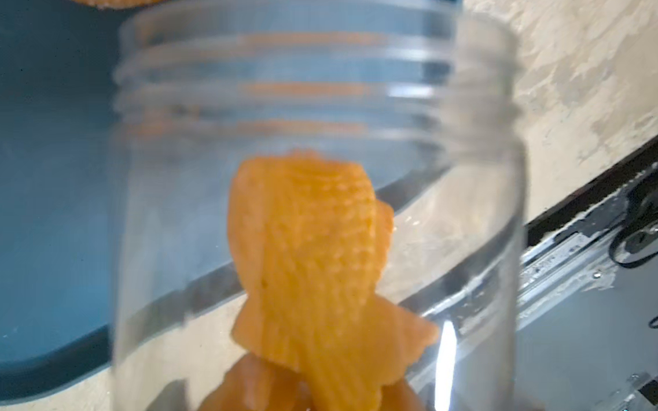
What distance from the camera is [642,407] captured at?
0.664 metres

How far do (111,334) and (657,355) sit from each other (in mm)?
715

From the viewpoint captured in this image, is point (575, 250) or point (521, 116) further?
point (575, 250)

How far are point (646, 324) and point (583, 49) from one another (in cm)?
42.4

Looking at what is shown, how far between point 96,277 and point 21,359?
0.046 metres

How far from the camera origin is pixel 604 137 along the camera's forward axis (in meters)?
0.247

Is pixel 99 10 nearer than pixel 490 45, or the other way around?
pixel 99 10

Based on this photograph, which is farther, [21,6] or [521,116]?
[521,116]

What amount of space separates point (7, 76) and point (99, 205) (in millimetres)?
46

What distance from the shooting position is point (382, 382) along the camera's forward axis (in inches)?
2.63

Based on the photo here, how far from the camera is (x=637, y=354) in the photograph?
1.767ft

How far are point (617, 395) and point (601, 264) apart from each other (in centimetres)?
41.0

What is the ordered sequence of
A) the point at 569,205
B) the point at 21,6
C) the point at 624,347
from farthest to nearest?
the point at 624,347
the point at 569,205
the point at 21,6

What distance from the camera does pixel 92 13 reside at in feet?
0.332

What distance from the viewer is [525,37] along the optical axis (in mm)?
176

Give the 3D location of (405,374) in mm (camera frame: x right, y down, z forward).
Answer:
(14, 28, 72)

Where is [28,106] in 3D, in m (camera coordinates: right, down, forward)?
(-0.087, -0.027, 0.106)

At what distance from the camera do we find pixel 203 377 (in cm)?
7.0

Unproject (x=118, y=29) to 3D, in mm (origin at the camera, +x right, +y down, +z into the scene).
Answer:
(-60, -47, 105)

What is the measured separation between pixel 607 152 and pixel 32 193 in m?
0.305

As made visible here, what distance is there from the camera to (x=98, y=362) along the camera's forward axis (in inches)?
6.11

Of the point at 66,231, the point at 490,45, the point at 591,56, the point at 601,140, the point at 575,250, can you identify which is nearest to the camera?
the point at 66,231

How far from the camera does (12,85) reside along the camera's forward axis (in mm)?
102
